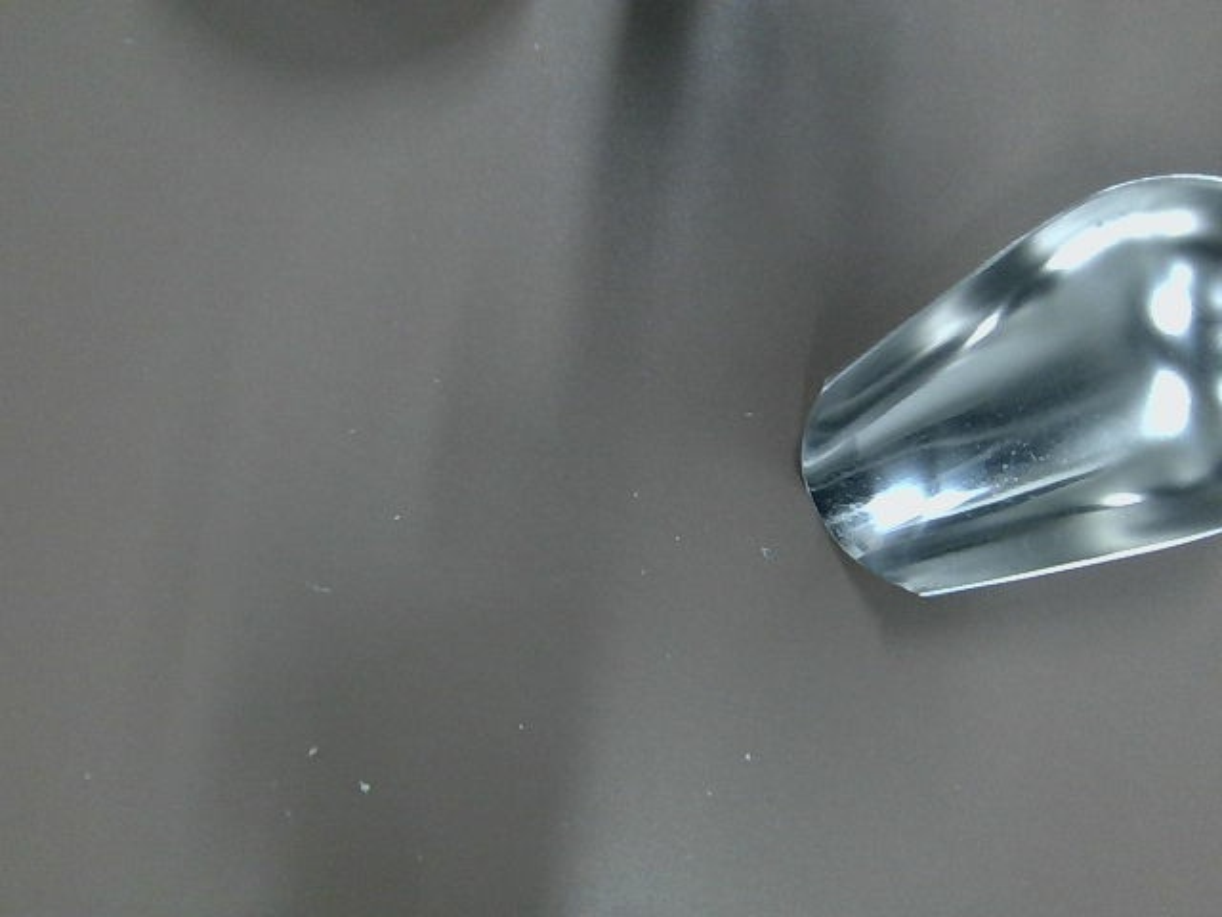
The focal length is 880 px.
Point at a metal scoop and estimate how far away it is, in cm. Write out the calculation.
Pixel: (1028, 430)
Endpoints: (996, 257), (1063, 567)
Span in pixels = √((1063 - 996)² + (567 - 257)²) = 317 px
True span ≈ 9.5 cm
Depth = focal length · true span / span in pixels = 880 · 9.5 / 317 = 26.4 cm
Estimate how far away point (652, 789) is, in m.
0.28
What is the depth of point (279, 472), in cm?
27.8
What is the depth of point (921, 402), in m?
0.27
